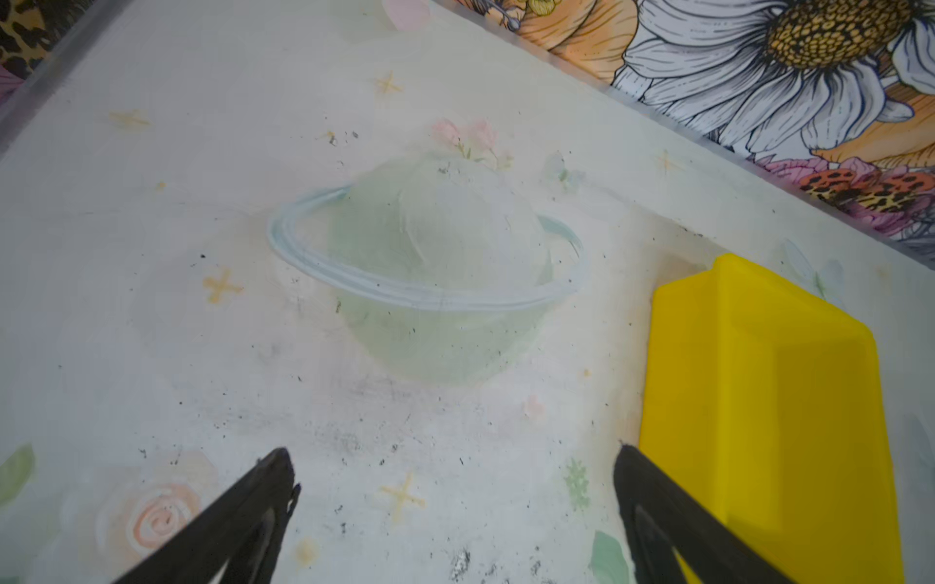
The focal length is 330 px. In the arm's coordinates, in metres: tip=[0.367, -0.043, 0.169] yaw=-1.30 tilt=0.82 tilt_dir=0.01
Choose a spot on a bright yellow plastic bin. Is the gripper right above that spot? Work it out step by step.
Bright yellow plastic bin: pixel (764, 430)
Spot straight below the gripper: (395, 427)
Error right in the image ≈ 0.362 m
Error up in the image ≈ -0.012 m
Image right, in the arm's axes = (cos(yaw), sin(yaw)) = (cos(-1.30), sin(-1.30)) = (0.267, -0.964)
Image up, in the arm's axes = (-sin(yaw), cos(yaw)) = (0.964, 0.267)
Move = error right × image right + error up × image up = 0.362 × (0.267, -0.964) + (-0.012) × (0.964, 0.267) = (0.085, -0.352) m
Goal = tip + move = (0.367, -0.043) + (0.085, -0.352) = (0.452, -0.395) m
Length of the move = √(0.085² + (-0.352)²) = 0.362 m
Lined up (within 0.02 m)? 0.362 ≥ 0.02, so no
